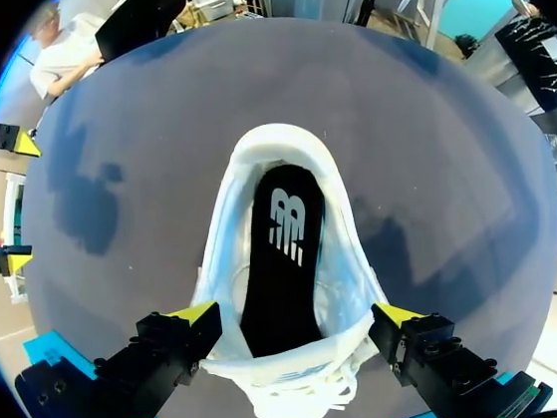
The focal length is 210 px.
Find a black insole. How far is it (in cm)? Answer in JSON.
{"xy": [279, 281], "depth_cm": 16.7}
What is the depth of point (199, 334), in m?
0.077
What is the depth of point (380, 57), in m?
0.214
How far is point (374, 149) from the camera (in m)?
0.210
